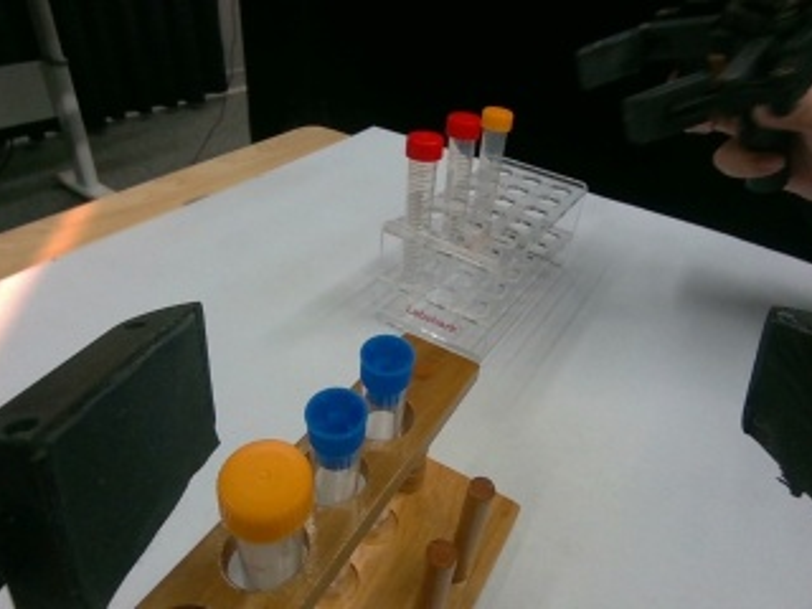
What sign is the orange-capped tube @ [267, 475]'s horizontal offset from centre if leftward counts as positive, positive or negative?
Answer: positive
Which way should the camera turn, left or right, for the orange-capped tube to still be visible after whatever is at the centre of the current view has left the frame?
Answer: left
